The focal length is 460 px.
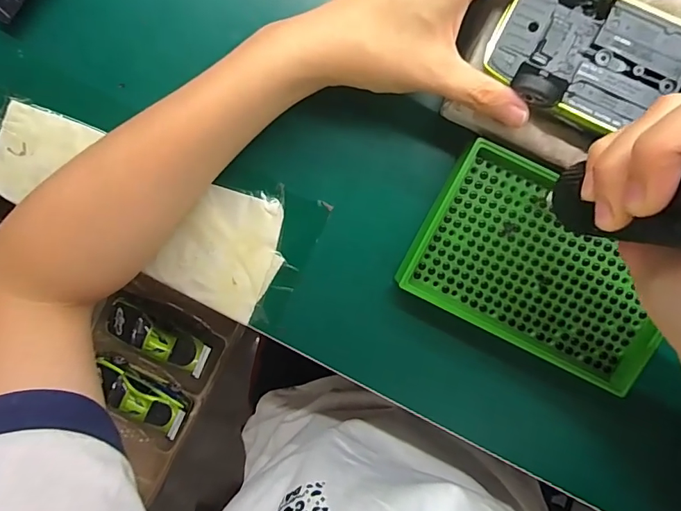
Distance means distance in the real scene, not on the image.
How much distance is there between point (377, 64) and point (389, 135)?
0.053 meters

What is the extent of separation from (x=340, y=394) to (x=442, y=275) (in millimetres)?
199

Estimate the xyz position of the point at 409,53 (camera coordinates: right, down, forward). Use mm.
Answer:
(32, -93, 214)

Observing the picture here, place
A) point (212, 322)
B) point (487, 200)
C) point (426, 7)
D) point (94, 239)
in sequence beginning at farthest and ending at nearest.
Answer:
point (212, 322) > point (487, 200) > point (94, 239) > point (426, 7)

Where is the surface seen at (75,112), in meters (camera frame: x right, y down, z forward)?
(-0.168, -0.090, 0.278)

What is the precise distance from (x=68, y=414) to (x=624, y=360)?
0.296 metres

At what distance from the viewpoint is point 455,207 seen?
10.31 inches

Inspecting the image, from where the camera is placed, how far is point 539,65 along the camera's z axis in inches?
8.51

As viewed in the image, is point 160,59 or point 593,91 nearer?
point 593,91

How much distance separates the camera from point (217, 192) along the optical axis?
10.65 inches

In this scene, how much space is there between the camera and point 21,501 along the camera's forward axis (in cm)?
17.4

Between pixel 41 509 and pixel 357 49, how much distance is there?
0.779 ft

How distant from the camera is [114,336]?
21.04 inches

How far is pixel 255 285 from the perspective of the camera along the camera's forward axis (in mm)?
281

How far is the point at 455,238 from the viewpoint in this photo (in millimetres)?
265

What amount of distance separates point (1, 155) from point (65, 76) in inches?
2.52

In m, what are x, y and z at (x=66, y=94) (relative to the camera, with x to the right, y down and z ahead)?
(-0.171, -0.100, 0.273)

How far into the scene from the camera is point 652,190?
0.146 meters

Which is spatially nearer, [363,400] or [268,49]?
[268,49]

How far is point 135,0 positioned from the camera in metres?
0.254

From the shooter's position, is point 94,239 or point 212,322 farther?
point 212,322

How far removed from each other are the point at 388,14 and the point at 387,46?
13 millimetres

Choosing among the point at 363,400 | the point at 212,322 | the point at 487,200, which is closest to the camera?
the point at 487,200
